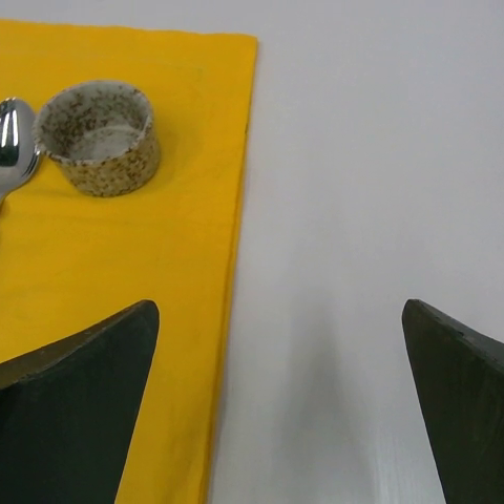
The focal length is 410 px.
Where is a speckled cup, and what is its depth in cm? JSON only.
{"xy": [96, 128], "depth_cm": 28.9}
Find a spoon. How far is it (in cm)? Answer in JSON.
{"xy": [9, 158], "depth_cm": 26.5}
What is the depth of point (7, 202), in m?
0.264
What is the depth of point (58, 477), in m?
0.086
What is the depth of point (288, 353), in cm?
22.9
